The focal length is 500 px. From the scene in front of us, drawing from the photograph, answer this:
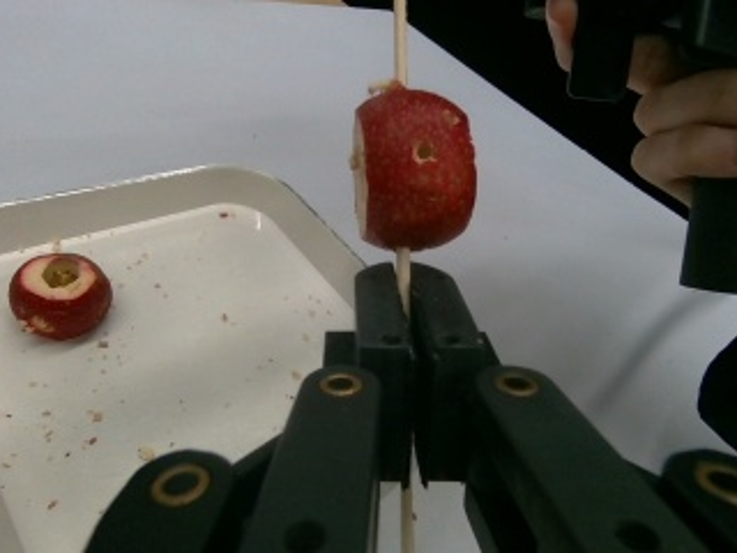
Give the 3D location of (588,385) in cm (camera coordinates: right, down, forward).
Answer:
(10.3, 5.1, 23.8)

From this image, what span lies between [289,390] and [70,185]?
0.136 metres

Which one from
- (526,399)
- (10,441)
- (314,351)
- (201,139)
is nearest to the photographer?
(526,399)

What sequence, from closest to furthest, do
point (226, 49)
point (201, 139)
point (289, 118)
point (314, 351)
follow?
point (314, 351), point (201, 139), point (289, 118), point (226, 49)

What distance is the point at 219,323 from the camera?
7.37 inches

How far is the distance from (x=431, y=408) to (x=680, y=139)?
4.82 inches

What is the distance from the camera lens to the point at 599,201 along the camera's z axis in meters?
0.391

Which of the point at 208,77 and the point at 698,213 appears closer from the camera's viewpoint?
the point at 698,213

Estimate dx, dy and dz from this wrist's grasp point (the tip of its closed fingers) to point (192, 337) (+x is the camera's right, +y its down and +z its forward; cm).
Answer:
(-6.9, 1.5, 6.5)

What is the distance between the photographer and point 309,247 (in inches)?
8.97

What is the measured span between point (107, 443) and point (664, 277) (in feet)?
1.108

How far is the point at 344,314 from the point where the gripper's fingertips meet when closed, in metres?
0.100

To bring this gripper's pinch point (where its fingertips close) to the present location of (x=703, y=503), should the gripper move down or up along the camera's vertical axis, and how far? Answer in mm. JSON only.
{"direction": "down", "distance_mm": 17}

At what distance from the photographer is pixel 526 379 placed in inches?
2.76

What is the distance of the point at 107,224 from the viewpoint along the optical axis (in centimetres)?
19.9

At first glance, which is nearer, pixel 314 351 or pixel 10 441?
pixel 10 441

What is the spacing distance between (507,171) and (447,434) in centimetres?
33.0

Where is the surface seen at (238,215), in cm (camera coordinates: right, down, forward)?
(-6.2, -2.9, 23.4)

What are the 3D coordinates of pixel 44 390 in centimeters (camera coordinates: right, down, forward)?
(-9.9, 3.5, 14.8)

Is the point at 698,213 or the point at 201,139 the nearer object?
the point at 698,213

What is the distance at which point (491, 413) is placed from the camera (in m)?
0.063

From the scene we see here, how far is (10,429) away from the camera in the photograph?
137 millimetres

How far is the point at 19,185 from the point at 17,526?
14.3cm

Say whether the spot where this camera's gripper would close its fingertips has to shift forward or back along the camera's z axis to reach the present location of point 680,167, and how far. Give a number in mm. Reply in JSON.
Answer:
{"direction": "forward", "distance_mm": 33}

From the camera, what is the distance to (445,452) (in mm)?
74

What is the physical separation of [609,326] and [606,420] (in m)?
0.068

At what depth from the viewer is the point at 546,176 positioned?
390mm
